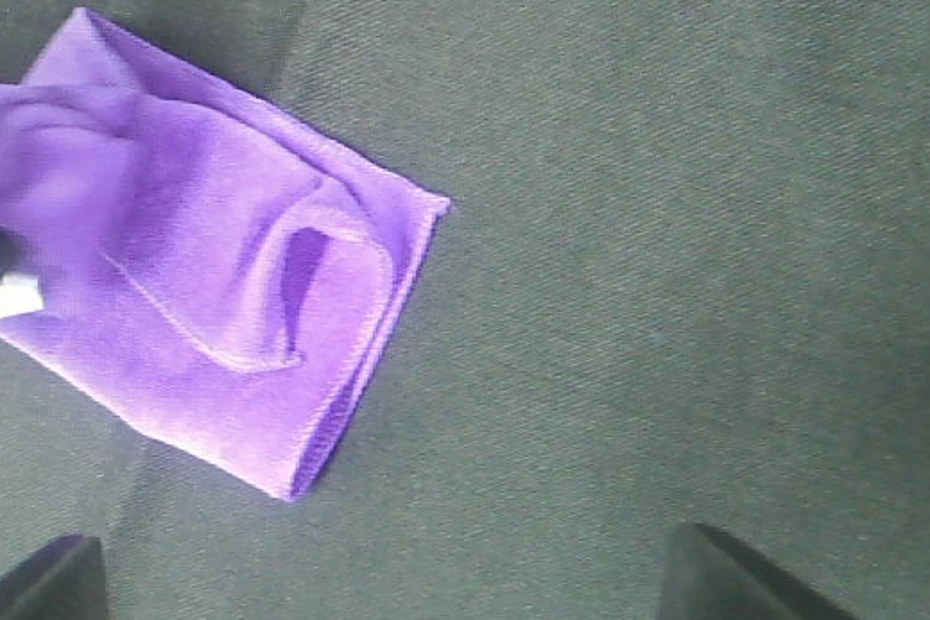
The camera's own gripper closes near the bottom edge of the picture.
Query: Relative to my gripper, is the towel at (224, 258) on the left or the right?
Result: Left
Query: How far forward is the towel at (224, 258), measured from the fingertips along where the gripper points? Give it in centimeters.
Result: ~23.0cm
